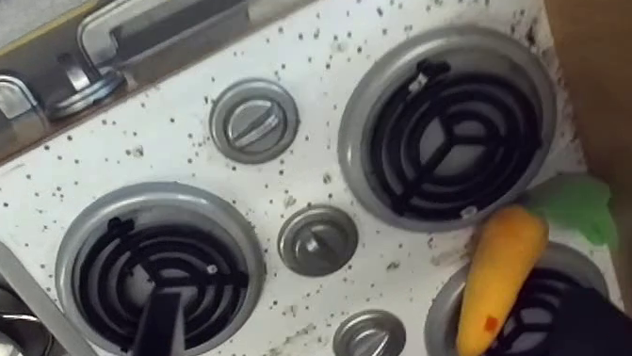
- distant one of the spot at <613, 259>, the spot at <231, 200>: the spot at <613, 259>
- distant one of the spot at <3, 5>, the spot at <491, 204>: the spot at <3, 5>
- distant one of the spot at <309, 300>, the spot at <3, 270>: the spot at <309, 300>
